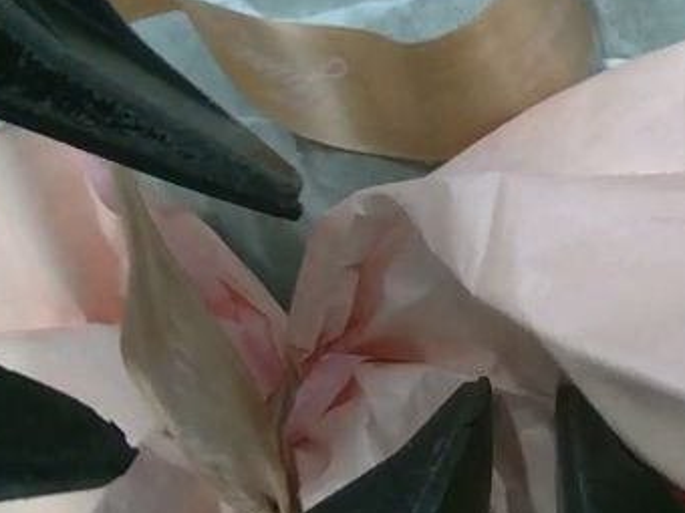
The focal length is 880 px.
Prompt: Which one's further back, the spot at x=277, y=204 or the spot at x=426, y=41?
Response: the spot at x=426, y=41

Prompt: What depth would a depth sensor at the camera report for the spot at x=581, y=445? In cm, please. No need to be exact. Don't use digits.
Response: eleven centimetres

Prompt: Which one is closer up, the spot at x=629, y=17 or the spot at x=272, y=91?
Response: the spot at x=629, y=17

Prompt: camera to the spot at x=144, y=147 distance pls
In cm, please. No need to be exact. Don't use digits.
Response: eleven centimetres

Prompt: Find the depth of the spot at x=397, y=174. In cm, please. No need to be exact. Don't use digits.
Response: eighteen centimetres

